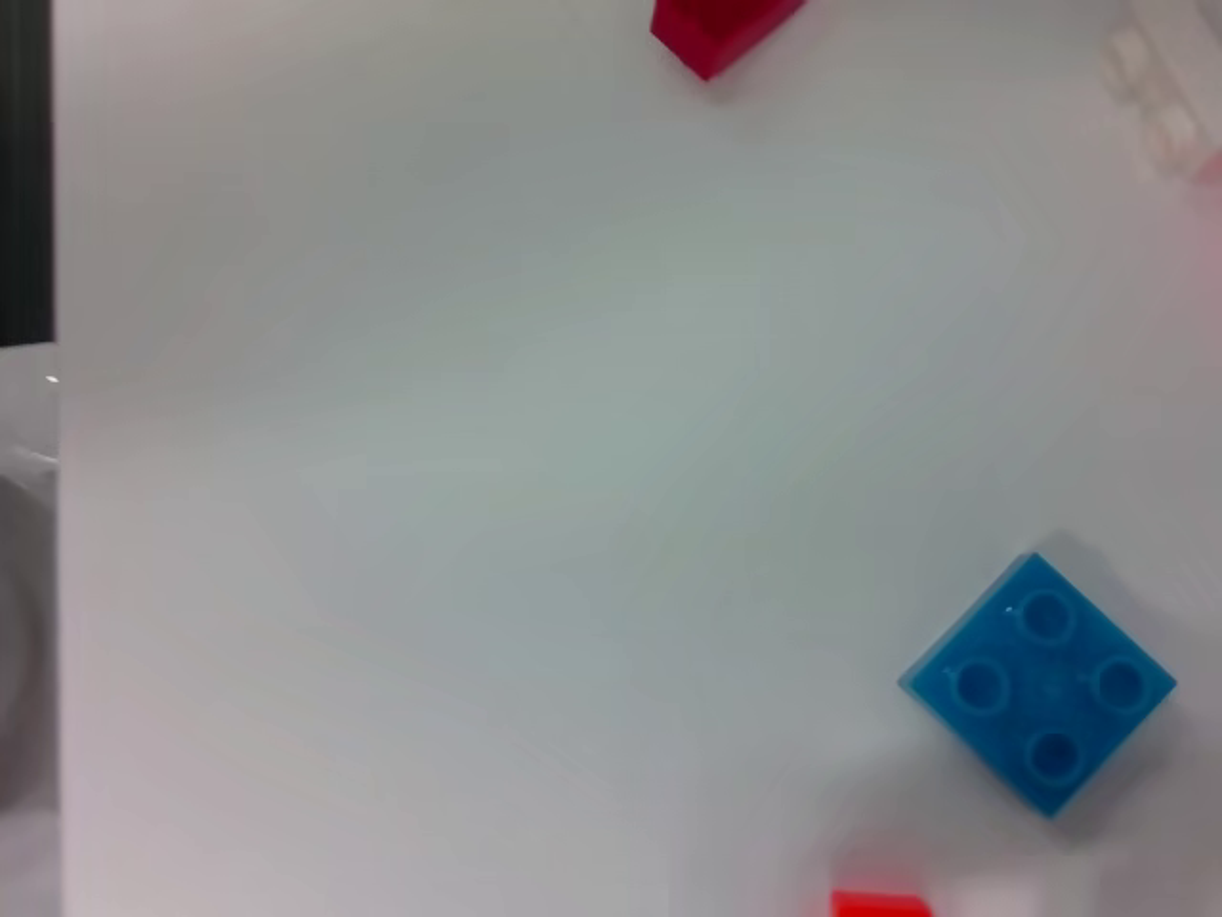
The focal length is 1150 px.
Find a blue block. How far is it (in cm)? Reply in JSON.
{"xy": [1037, 682], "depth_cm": 19.1}
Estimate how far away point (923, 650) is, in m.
0.20
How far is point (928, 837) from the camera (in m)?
0.20
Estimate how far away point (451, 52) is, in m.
0.22
